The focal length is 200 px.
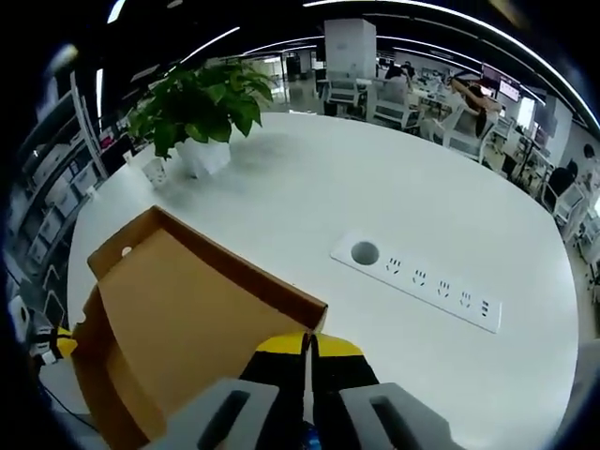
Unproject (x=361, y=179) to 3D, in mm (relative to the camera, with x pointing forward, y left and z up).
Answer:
(396, -110, 131)

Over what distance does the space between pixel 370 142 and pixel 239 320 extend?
0.573 meters

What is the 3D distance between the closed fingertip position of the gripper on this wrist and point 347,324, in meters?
0.103

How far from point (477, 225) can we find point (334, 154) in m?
0.386

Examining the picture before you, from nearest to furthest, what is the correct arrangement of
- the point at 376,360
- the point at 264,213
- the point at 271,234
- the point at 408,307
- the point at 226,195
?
the point at 376,360 → the point at 408,307 → the point at 271,234 → the point at 264,213 → the point at 226,195

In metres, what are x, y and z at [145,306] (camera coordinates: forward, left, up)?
(0.163, 0.191, -0.075)

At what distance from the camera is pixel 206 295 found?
17.9 centimetres

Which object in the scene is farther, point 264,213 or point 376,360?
point 264,213

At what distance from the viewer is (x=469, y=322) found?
0.622ft

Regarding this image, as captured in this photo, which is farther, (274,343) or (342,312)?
(342,312)

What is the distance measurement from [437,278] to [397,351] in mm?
121

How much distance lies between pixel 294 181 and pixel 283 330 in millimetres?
319

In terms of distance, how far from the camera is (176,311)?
163 mm

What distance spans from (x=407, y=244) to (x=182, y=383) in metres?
0.338

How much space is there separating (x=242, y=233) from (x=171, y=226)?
123 millimetres

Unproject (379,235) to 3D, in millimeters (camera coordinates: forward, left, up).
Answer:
(296, -109, 9)

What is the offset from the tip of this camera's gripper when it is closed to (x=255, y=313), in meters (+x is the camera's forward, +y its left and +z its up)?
(0.041, 0.061, -0.011)

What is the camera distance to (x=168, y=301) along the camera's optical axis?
0.170 m

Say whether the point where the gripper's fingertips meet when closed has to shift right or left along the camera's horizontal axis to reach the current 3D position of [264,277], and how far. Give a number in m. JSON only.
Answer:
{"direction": "left", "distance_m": 0.048}

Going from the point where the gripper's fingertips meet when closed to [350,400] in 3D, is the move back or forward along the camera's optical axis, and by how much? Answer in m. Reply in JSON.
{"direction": "back", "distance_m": 0.079}

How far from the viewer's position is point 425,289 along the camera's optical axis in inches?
9.15

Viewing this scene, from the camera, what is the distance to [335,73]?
2.242 m

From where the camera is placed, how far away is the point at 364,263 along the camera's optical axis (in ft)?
0.876

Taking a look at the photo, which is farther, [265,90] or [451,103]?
[451,103]

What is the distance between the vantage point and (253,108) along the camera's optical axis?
13.21 inches

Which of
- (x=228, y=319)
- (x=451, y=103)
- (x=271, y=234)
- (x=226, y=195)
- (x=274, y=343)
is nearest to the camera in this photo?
(x=274, y=343)

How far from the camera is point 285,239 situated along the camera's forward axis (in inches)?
11.96
